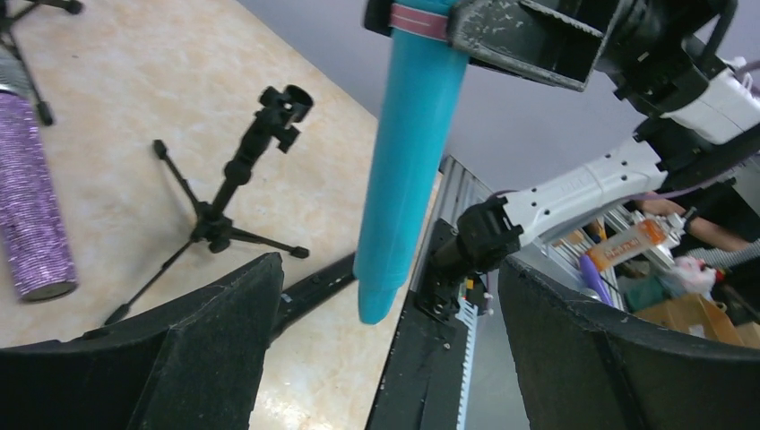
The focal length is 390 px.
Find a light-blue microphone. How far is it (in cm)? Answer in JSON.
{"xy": [426, 71], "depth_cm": 15.7}
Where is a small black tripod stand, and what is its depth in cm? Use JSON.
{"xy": [286, 107], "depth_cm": 31.8}
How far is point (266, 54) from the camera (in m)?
0.662
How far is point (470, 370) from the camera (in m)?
0.542
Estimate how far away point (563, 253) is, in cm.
92.2
